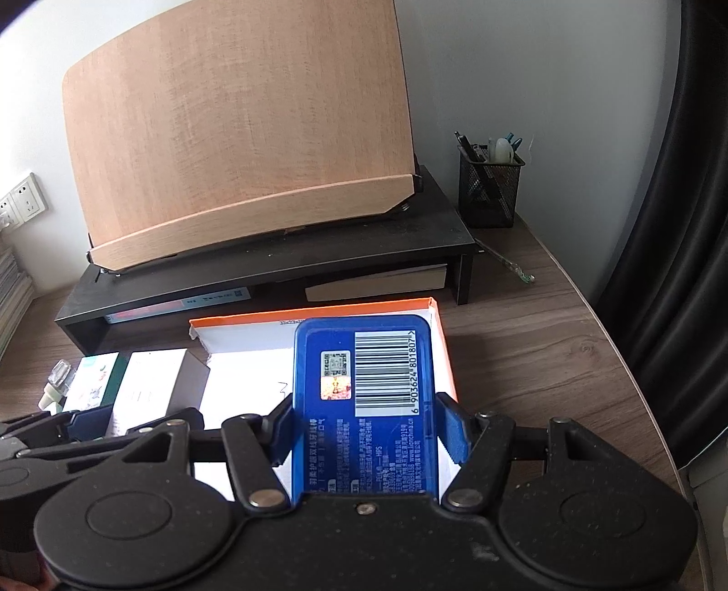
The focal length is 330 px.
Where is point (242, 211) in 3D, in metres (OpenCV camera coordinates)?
(-0.121, -0.105, 0.307)

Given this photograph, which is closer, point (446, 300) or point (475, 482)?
point (475, 482)

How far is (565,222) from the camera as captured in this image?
1.765 feet

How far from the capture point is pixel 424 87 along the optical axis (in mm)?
368

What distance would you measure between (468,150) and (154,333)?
1.483ft

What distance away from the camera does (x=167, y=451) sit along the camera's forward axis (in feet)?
0.253

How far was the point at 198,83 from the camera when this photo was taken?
245 mm

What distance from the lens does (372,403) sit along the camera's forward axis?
4.63 inches

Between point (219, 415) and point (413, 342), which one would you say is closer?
point (413, 342)

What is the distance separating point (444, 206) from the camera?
33.5cm

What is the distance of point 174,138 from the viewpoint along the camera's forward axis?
0.271 m

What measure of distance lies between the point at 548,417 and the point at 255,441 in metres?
0.251

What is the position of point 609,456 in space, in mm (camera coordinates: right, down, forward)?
(61, 35, 63)

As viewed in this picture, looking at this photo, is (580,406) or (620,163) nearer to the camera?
(580,406)

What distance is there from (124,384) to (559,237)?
26.78 inches

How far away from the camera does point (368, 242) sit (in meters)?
0.304

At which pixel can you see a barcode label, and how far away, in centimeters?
[364, 363], 12.3 centimeters

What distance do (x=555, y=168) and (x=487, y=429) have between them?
1.797 ft
